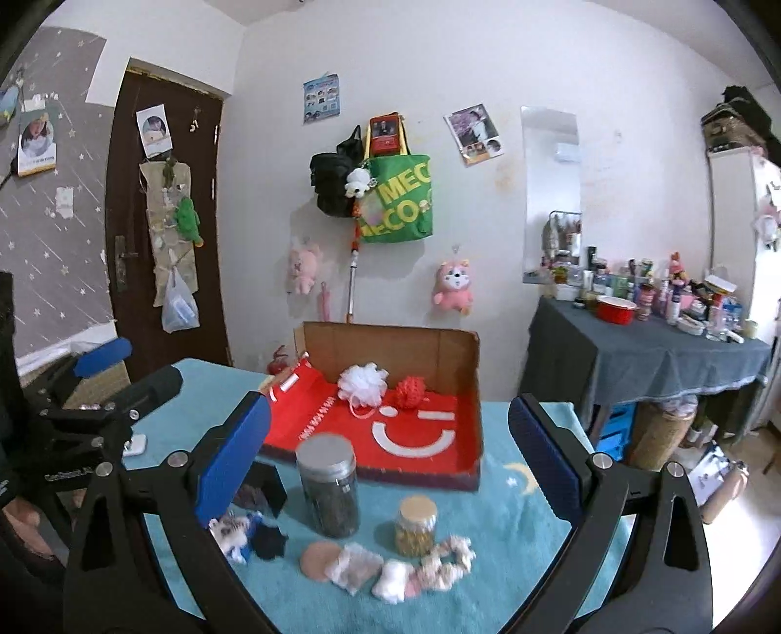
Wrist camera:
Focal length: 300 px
1. What's the red knitted ball's width? Measure in inches. Roughly is fine.
2 inches
2. Looking at this photo, what's the depth of the cardboard box?
(A) 21 inches
(B) 46 inches
A
3. hey which is further back, the grey lid or the red knitted ball
(A) the grey lid
(B) the red knitted ball
B
4. What distance is the beige puff from the camera at?
(A) 12 inches
(B) 9 inches
B
5. The cream scrunchie is how far from the camera?
(A) 4 inches
(B) 9 inches
B
6. How far would I have to move to get from the beige puff located at x=316, y=561 to the grey lid located at x=326, y=453 in a straight line?
(A) 2 inches
(B) 5 inches
B
